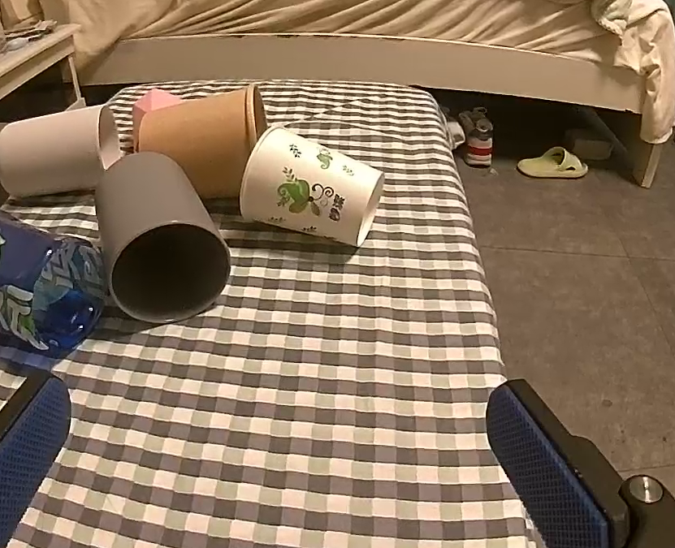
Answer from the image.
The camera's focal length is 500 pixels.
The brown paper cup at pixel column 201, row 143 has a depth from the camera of 0.333m.
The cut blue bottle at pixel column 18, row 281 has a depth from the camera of 0.223m.
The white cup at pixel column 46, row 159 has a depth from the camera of 0.352m.
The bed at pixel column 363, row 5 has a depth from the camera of 1.183m.
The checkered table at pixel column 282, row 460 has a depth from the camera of 0.226m.
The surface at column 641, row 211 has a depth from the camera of 1.344m.
